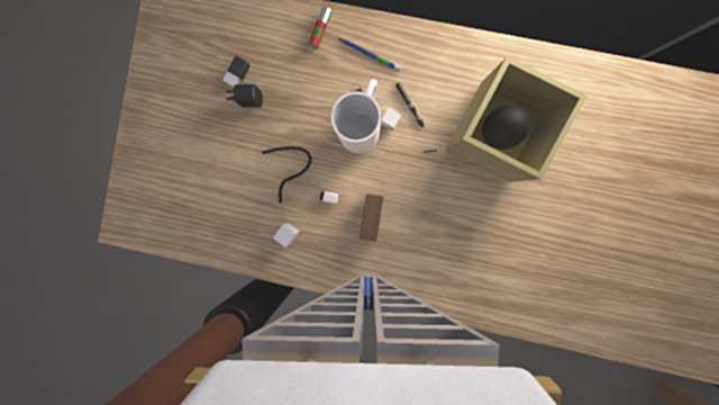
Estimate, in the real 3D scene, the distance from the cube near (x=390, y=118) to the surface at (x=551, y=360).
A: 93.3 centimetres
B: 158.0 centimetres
B: 158.0 centimetres

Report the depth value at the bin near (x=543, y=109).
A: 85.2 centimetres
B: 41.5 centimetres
B: 41.5 centimetres

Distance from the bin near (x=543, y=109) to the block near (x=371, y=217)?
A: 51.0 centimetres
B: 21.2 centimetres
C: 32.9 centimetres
C: 32.9 centimetres

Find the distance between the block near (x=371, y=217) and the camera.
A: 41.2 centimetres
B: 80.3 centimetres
A: 41.2 centimetres

